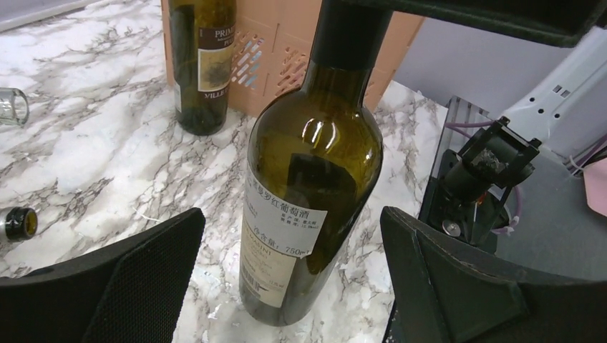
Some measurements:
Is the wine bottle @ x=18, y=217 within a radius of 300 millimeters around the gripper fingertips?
Yes.
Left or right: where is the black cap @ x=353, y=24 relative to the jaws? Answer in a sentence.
Measured against the claw, the black cap @ x=353, y=24 lies right.
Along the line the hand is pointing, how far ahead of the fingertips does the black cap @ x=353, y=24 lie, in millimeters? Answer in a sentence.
The along-axis distance from the fingertips to the black cap @ x=353, y=24 works out to 30 millimeters.
